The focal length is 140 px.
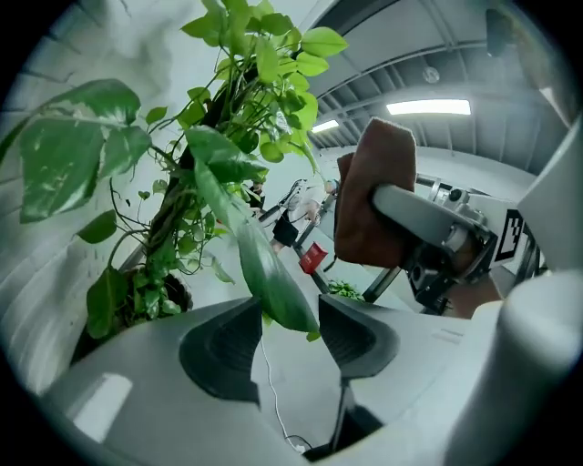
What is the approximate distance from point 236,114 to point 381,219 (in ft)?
1.501

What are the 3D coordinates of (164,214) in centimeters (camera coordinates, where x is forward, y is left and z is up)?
(32.0, 37.4, 4.9)

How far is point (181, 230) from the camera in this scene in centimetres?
39.1

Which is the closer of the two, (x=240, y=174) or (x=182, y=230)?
(x=240, y=174)

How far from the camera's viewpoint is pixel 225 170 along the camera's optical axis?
0.523 feet

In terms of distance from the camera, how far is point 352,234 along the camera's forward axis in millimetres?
128

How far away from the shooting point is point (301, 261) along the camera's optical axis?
293.0cm

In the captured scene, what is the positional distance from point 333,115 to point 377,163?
367.8 centimetres

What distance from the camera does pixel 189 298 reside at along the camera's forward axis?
1.791 ft

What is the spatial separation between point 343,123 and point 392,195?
152.67 inches

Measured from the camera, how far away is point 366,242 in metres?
0.125

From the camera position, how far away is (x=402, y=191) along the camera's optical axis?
9.2cm

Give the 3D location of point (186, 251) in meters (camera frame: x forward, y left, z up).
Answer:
(0.412, 0.368, -0.073)

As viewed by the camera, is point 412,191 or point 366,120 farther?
point 366,120

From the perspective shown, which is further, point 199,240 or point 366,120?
point 366,120

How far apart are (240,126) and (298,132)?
19.1cm

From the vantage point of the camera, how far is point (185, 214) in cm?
36.3

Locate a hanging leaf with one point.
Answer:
[264, 268]
